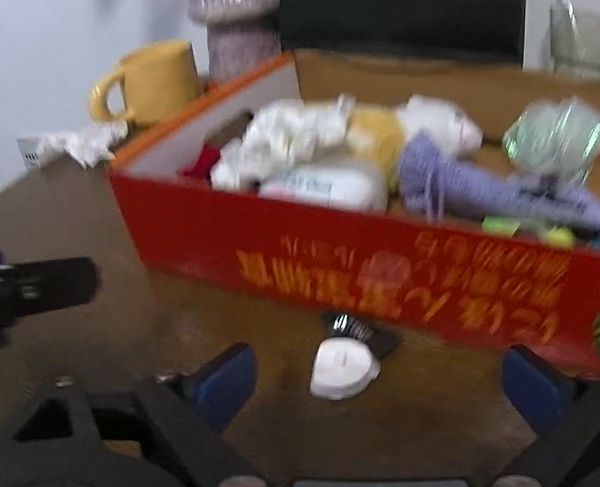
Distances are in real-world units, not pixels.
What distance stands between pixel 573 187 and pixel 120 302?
1.012 ft

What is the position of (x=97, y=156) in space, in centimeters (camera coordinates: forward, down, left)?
(43.2, -8.4, 20.6)

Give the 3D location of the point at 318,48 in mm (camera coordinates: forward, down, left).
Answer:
(473, -209, -14)

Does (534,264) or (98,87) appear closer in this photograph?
(534,264)

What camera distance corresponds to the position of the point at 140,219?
26.2 cm

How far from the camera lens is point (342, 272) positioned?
0.21m

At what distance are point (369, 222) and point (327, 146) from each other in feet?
0.30

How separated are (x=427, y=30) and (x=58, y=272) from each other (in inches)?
15.31

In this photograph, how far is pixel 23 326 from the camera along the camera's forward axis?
264mm

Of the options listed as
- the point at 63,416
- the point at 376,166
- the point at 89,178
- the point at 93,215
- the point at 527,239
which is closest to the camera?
the point at 63,416

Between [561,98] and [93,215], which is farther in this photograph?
[93,215]

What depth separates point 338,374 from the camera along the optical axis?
0.20m

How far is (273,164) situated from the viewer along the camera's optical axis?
0.26 meters

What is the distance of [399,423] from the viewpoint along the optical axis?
0.594 feet

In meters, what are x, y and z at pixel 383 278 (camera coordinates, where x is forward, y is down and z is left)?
(0.198, 0.015, -0.035)

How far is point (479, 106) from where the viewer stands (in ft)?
1.14

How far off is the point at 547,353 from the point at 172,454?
171mm

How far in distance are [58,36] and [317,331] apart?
0.94 meters

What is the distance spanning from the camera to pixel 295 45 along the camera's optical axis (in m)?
0.48

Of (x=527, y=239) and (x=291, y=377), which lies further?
(x=291, y=377)

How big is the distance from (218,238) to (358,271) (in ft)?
0.25

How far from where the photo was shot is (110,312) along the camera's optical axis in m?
0.26

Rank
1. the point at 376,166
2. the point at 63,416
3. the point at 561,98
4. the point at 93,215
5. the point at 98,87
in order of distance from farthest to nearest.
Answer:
the point at 98,87 > the point at 93,215 > the point at 561,98 > the point at 376,166 > the point at 63,416
